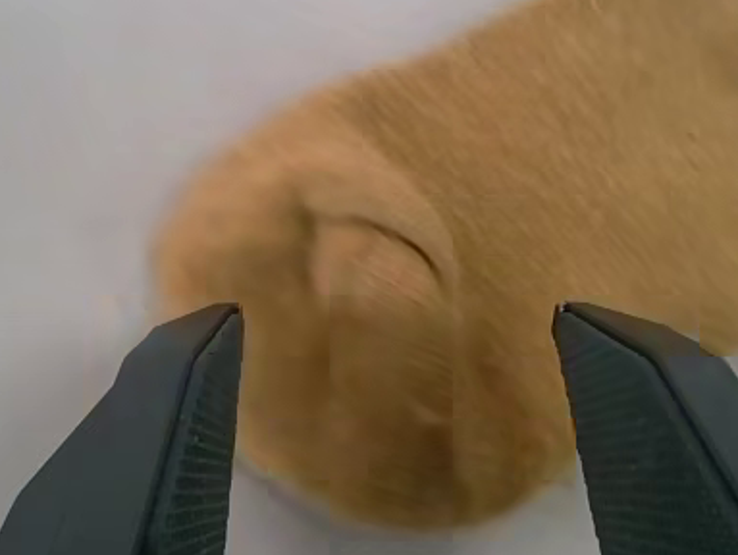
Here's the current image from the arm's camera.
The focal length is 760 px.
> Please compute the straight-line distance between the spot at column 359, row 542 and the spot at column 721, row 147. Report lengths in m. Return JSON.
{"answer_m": 0.110}
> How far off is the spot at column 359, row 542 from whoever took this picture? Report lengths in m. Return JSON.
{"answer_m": 0.102}
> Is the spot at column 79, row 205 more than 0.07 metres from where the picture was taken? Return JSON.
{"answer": true}
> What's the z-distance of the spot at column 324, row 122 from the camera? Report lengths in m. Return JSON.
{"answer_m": 0.137}
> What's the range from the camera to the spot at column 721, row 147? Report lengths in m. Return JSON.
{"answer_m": 0.156}
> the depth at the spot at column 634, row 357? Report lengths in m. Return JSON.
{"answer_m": 0.082}
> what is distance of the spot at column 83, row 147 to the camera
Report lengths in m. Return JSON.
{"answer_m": 0.127}
